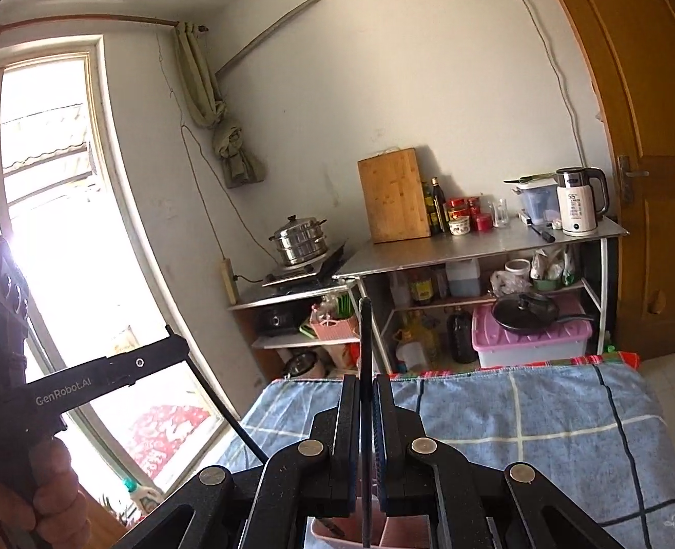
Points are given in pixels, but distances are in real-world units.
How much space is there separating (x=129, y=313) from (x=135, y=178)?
241.7 centimetres

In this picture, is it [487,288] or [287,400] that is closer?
[287,400]

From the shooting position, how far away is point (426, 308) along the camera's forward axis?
5.282ft

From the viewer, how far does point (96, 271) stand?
2.286m

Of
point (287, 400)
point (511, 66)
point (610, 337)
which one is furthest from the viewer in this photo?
point (511, 66)

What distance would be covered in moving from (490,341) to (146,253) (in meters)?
1.591

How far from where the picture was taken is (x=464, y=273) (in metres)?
1.424

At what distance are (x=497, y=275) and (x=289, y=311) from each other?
1.064 metres

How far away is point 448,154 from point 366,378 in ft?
4.946

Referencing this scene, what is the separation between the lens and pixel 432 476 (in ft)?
0.208

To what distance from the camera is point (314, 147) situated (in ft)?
5.349

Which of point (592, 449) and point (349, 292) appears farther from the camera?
point (349, 292)

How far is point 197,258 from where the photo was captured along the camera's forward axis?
1477mm

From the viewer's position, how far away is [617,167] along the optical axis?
2.590ft

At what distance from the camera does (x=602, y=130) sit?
0.997 metres

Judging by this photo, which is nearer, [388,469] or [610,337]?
[388,469]

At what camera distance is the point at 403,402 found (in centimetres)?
52.1

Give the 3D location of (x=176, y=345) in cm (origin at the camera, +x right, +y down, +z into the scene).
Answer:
(-10.6, 4.4, 18.5)

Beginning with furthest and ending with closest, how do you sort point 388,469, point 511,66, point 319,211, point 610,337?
point 319,211
point 511,66
point 610,337
point 388,469

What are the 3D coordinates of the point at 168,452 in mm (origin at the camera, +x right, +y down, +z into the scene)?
(-1100, 1077, 1556)

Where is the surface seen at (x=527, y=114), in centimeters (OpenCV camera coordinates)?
(86.3, -77.9, 114.7)

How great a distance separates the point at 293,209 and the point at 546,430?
1686 mm

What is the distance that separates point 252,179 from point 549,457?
1.853m
